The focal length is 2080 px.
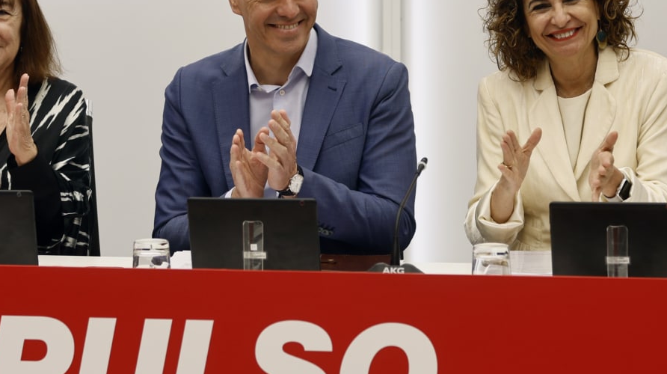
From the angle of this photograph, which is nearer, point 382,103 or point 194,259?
point 194,259

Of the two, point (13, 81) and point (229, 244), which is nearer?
point (229, 244)

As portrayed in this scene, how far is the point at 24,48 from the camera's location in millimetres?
6069

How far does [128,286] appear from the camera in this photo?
139 inches

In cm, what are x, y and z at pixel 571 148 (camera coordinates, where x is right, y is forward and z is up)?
(64, 563, 10)

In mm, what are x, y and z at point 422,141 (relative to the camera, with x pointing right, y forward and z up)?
(365, 8520, 185)

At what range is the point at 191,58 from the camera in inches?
334

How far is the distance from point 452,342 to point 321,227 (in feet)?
5.77

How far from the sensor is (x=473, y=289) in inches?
134

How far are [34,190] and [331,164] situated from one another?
2.59ft

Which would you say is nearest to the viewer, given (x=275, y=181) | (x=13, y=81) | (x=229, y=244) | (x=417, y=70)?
(x=229, y=244)

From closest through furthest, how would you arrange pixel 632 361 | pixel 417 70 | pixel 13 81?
pixel 632 361, pixel 13 81, pixel 417 70

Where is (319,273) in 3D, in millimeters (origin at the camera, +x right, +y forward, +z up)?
(-23, 3473, -144)

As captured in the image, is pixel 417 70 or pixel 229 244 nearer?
pixel 229 244

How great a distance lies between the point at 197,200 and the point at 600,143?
6.10 feet

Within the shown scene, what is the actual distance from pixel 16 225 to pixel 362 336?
99cm

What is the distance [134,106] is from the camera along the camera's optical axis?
8.63m

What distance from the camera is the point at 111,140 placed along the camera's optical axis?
868cm

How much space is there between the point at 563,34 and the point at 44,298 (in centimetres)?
239

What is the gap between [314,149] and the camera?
5.49 meters

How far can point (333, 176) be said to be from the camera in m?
5.53

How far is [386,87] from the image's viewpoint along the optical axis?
18.5ft

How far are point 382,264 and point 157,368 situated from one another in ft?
2.68
